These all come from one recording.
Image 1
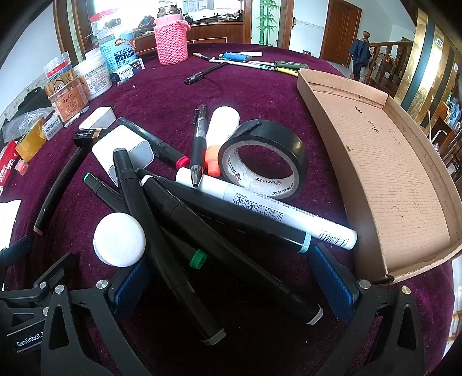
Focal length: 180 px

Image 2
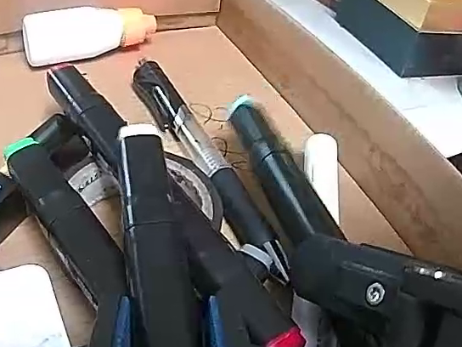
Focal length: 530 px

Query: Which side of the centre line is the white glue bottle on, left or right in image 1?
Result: Right
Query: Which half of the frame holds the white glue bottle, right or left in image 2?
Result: Left
